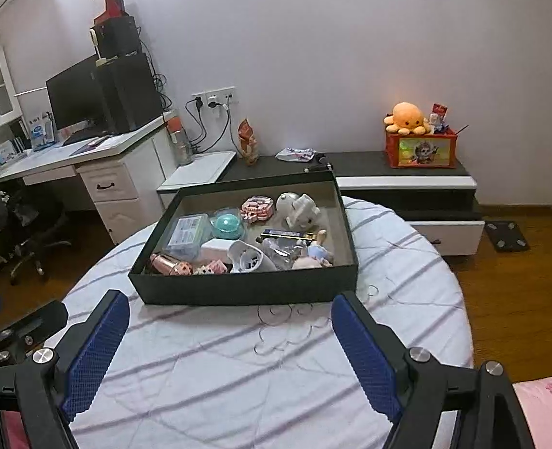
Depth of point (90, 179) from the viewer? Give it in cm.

approx. 118.6 centimeters

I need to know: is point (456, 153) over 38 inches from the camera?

yes

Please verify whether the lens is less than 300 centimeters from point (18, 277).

yes

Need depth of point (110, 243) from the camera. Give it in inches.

approx. 70.0 inches

